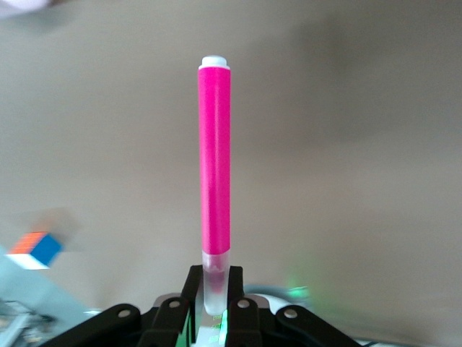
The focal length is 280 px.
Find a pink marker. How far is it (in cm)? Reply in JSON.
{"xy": [214, 75], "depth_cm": 11.9}
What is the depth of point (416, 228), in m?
0.39
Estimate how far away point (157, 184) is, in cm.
44.3
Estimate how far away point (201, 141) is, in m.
0.13
